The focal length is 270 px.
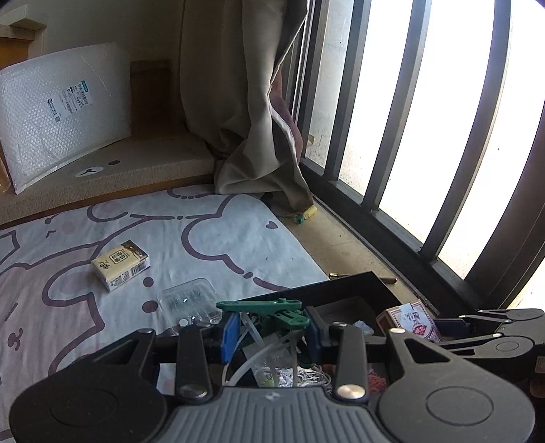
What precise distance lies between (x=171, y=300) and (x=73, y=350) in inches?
5.81

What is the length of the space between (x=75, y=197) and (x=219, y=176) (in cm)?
31.7

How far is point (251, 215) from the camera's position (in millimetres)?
508

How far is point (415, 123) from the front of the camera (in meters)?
0.374

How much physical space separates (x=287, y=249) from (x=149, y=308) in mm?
239

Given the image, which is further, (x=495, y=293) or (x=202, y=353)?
(x=495, y=293)

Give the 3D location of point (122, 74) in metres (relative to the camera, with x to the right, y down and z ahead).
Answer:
(-0.435, -0.447, 0.607)

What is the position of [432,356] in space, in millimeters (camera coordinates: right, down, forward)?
(54, 44, 69)

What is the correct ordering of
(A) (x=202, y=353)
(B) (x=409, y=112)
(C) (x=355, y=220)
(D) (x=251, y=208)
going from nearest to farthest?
1. (A) (x=202, y=353)
2. (B) (x=409, y=112)
3. (C) (x=355, y=220)
4. (D) (x=251, y=208)

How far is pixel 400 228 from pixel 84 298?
514mm

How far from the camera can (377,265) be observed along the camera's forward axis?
51.5cm

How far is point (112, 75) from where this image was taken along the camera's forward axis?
57.8 cm

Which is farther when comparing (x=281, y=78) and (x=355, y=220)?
(x=281, y=78)

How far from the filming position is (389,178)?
1.465 feet

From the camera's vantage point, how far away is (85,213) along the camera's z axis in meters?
0.451

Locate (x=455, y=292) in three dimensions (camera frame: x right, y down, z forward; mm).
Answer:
(270, 96, 315)

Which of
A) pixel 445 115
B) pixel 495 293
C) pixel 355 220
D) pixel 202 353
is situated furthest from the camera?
pixel 355 220

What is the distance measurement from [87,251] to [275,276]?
1.028ft

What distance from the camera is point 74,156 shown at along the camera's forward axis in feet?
1.713

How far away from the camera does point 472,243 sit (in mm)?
335

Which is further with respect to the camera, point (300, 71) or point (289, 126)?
point (300, 71)

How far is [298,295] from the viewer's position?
282mm

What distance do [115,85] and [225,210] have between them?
1.719 feet
